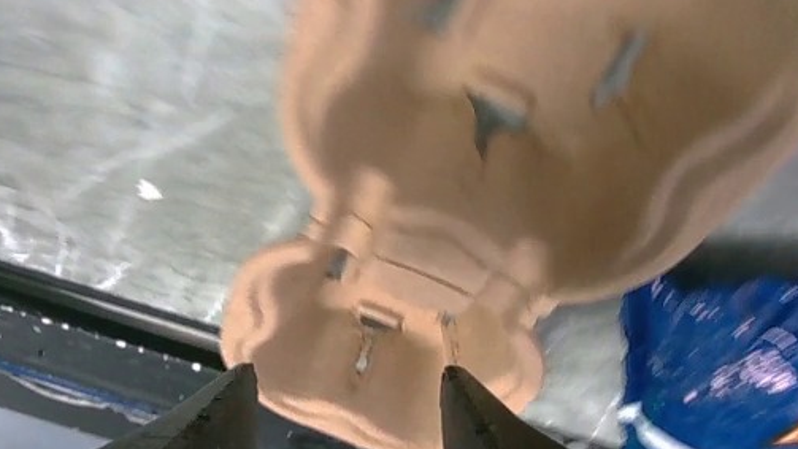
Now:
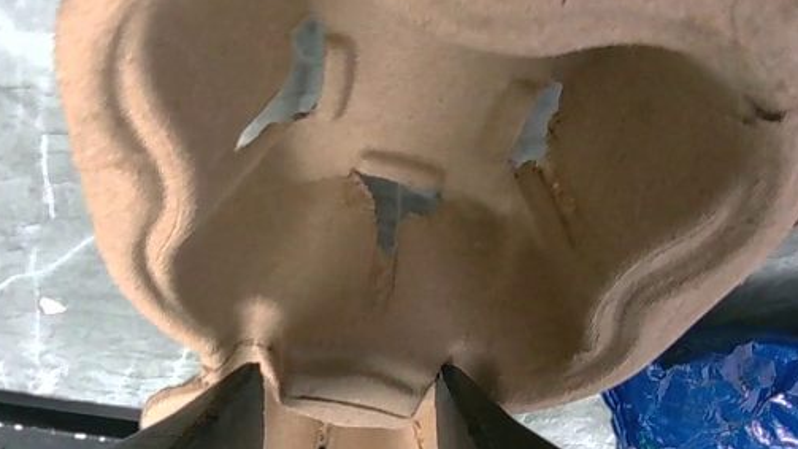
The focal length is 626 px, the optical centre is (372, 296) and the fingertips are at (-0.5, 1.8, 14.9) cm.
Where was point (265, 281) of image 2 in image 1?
[380, 157]
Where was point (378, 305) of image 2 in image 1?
[467, 190]
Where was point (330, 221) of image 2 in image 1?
[438, 122]
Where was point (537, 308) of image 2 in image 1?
[595, 211]
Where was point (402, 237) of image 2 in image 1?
[492, 145]
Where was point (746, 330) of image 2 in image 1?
[751, 271]
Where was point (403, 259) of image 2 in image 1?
[491, 161]
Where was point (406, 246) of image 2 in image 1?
[495, 153]
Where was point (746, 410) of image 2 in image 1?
[744, 341]
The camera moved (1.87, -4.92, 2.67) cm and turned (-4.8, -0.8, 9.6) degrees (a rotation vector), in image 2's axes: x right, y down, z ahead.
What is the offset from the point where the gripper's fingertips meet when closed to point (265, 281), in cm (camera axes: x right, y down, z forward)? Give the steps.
Match in image 1: (380, 157)
Lens distortion: small
With the camera's turn undone = (380, 157) rotated by (4.8, 0.8, -9.6) degrees = (361, 101)
Parallax in y = 101 − 281 = -180 px
Pixels from centre = 101 − 296 = -195 px
Depth = (focal length × move down − pixels from centre × move ahead) ÷ parallax = (626 × (-4.92) − (-195) × 2.67) ÷ (-180) = (-3079.92 − (-520.65)) ÷ (-180) = -2559.27 ÷ (-180) = 14.2 cm
Right of the camera = (x − centre x) × depth ÷ focal length = (265 − 372) × 14.2 ÷ 626 = -2.4 cm
Down from the camera = (y − centre y) × depth ÷ focal length = (281 − 296) × 14.2 ÷ 626 = -0.3 cm
From the fingertips = (right, down, depth) − fingertips = (-2.4, -0.3, 14.2) − (-0.5, 1.8, 14.9) = (-1.9, -2.1, -0.7) cm
Between the fingers? no
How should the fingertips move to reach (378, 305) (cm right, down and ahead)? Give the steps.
Match in image 1: (467, 190)
Lens distortion: small
With the camera's turn undone = (467, 190) rotated by (4.8, 0.8, -9.6) degrees = (454, 120)
Parallax in y = 120 − 305 = -185 px
Pixels from centre = 120 − 296 = -176 px
Depth = (focal length × move down − pixels from centre × move ahead) ÷ parallax = (626 × (-4.92) − (-176) × 2.67) ÷ (-185) = (-3079.92 − (-469.92)) ÷ (-185) = -2610 ÷ (-185) = 14.1 cm
Right of the camera = (x − centre x) × depth ÷ focal length = (378 − 372) × 14.1 ÷ 626 = 0.1 cm
Down from the camera = (y − centre y) × depth ÷ focal length = (305 − 296) × 14.1 ÷ 626 = 0.2 cm
From the fingertips = (right, down, depth) − fingertips = (0.1, 0.2, 14.1) − (-0.5, 1.8, 14.9) = (0.6, -1.6, -0.8) cm
Between the fingers? maybe
